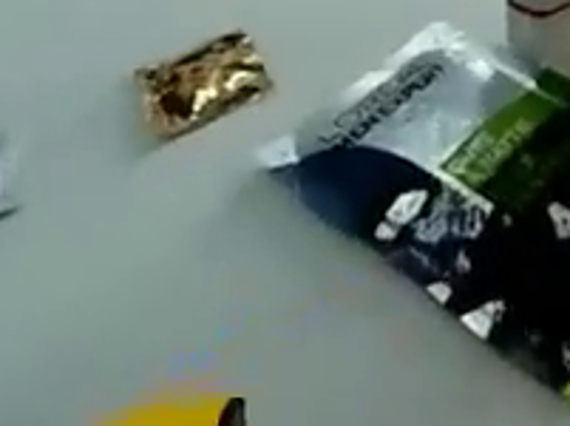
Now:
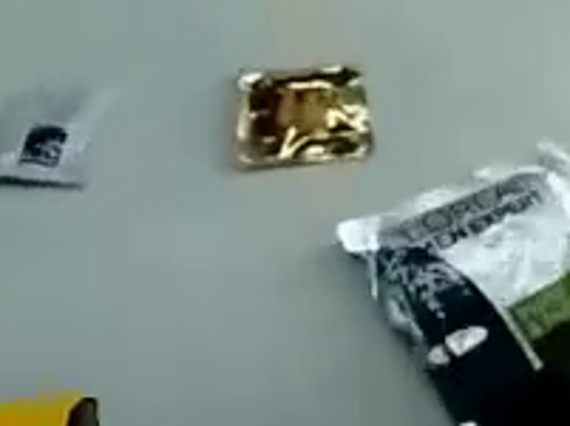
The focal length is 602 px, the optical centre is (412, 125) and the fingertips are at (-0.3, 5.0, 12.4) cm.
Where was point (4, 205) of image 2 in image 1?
out of view
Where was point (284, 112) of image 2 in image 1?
[185, 84]
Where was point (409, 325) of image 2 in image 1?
[347, 214]
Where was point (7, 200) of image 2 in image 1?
out of view
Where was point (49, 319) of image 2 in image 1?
[13, 334]
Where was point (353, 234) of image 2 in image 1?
[271, 154]
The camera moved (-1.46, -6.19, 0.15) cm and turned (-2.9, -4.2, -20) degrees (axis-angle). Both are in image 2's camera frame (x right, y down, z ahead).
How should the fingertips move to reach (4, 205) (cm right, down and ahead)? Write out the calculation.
Match in image 1: out of view, so can't triangulate
Depth ≈ 22.9 cm
Right of the camera ≈ -18.8 cm
Down from the camera ≈ 3.7 cm
Offset = (right, down, depth) − fingertips = (-18.8, 3.7, 22.9) − (-0.3, 5.0, 12.4) = (-18.5, -1.3, 10.5) cm
Between the fingers? no
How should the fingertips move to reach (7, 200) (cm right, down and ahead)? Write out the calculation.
Match in image 1: out of view, so can't triangulate
Depth ≈ 23.1 cm
Right of the camera ≈ -18.8 cm
Down from the camera ≈ 3.5 cm
Offset = (right, down, depth) − fingertips = (-18.8, 3.5, 23.1) − (-0.3, 5.0, 12.4) = (-18.5, -1.5, 10.7) cm
Between the fingers? no
